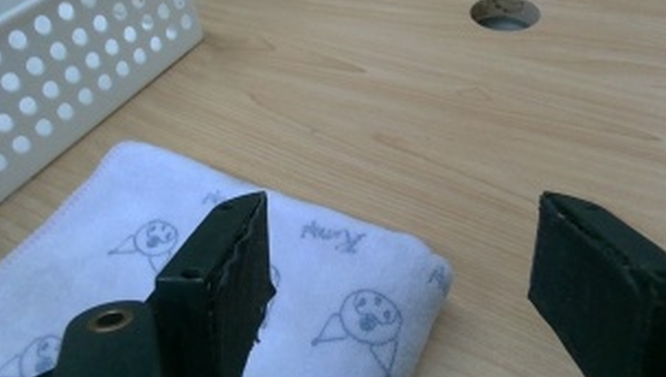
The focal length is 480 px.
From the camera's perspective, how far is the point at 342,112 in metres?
0.286

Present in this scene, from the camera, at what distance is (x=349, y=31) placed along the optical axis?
1.132ft

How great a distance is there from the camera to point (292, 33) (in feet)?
1.154

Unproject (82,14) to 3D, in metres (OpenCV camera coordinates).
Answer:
(-0.136, -0.095, 0.267)

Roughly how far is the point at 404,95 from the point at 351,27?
0.090 m

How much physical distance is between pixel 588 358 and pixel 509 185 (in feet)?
0.545

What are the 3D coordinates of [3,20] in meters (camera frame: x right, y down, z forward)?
(-0.155, -0.079, 0.233)

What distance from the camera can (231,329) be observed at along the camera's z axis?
0.248 feet

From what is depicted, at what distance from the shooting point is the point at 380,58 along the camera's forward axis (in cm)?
31.9

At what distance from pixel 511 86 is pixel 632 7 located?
131 mm

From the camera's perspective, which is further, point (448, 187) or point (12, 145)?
point (12, 145)

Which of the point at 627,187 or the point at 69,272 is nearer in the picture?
the point at 69,272

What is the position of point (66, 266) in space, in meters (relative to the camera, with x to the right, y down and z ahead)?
(-0.108, 0.032, 0.199)

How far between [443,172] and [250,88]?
5.54 inches

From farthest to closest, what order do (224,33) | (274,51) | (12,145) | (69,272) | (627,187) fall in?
(224,33), (274,51), (12,145), (627,187), (69,272)

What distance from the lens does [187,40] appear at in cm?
34.2

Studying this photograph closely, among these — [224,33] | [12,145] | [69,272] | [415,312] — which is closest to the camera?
[415,312]

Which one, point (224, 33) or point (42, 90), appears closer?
point (42, 90)

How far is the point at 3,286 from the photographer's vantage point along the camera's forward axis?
7.77 inches

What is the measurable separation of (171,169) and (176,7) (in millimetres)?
150

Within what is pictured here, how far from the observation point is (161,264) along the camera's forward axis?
0.197 m

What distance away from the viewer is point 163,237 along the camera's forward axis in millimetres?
205

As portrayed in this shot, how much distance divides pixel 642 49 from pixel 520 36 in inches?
3.03
